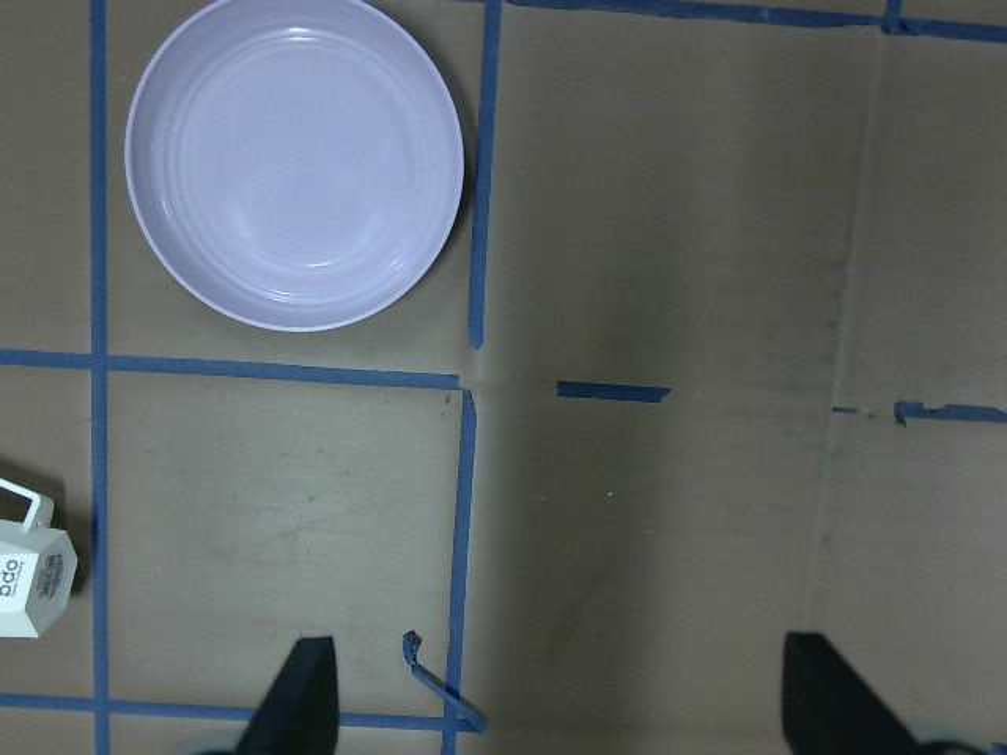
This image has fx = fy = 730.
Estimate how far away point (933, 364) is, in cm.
47.8
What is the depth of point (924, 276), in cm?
47.0
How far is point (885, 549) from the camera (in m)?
0.495
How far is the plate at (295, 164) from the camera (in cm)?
43.3
